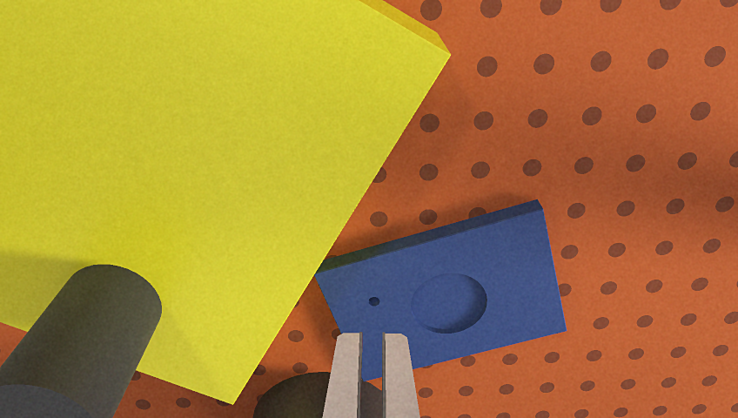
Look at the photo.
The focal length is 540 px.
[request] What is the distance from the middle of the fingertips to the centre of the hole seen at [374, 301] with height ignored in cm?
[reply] 9.1
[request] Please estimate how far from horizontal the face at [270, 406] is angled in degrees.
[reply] 90
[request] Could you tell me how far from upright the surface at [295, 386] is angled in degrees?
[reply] 0
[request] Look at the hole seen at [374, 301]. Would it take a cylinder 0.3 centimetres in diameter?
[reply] Yes.
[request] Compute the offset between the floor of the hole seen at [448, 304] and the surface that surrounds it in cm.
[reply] 0.4
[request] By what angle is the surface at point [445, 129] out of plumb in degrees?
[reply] 90
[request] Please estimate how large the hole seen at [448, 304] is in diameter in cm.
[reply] 4.0
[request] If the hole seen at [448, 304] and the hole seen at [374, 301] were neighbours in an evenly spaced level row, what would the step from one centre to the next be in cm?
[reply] 4.0
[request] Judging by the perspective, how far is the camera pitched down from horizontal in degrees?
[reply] 61
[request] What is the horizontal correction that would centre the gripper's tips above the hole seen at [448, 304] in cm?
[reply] 10.3
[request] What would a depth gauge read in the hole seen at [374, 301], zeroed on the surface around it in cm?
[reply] 0.3
